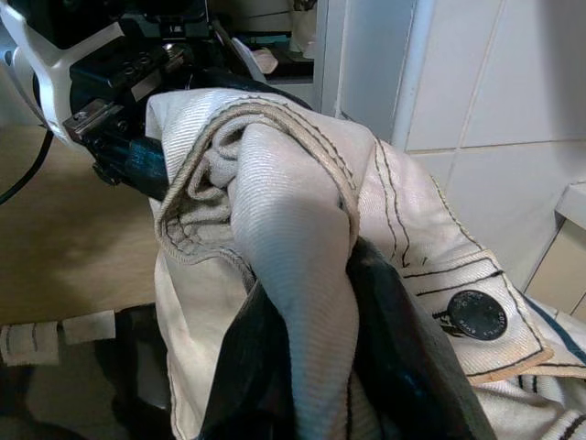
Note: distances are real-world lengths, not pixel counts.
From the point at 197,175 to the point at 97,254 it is 45.5 cm.
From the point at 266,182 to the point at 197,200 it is 4.4 cm.
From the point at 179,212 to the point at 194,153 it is 2.5 cm.
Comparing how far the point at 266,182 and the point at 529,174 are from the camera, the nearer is the point at 266,182.
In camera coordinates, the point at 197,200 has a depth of 10.7 cm.
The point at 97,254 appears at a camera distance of 48.5 cm.
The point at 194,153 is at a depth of 9.3 cm.
